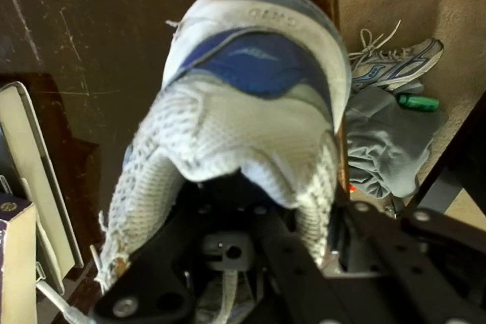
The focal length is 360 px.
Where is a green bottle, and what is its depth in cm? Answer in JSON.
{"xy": [417, 102], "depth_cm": 90.6}
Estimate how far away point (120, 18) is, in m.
0.20
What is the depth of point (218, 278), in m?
0.11
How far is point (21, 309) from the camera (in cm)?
23.8
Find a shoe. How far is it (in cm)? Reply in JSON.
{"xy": [384, 69], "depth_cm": 84.0}
